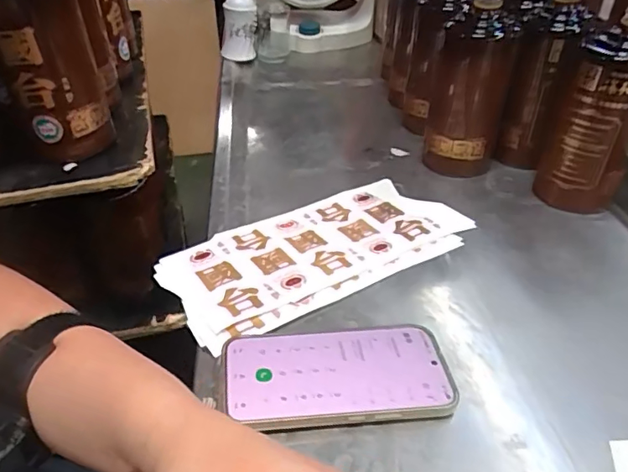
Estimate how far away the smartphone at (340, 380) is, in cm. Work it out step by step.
Edges: (223, 391), (451, 375)
True size across the line of sight ≈ 16.1 cm
Apparent size = √((451 − 223)² + (391 − 375)²) = 229 px
Focal length ≈ 510 px
Depth = focal length × true size / apparent size = 510 × 16.1 / 229 = 35.9 cm
